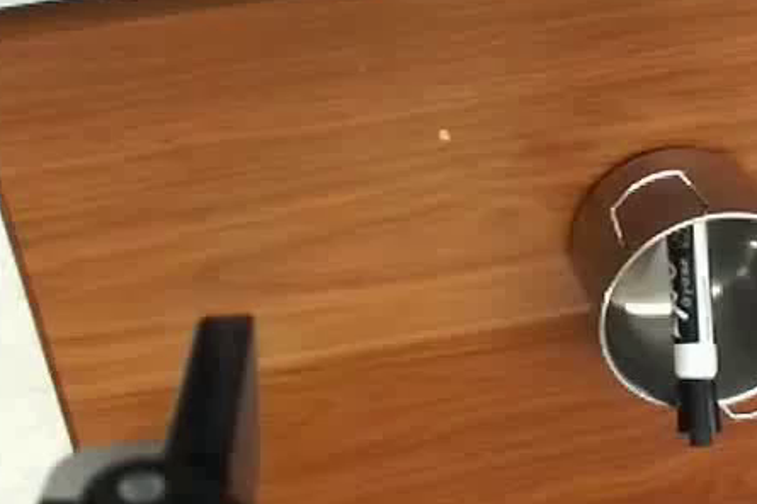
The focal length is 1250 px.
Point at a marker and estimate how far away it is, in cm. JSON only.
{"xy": [689, 244], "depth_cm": 54.7}
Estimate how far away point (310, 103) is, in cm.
54.0
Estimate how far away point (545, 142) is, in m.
0.56
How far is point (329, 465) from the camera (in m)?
0.64
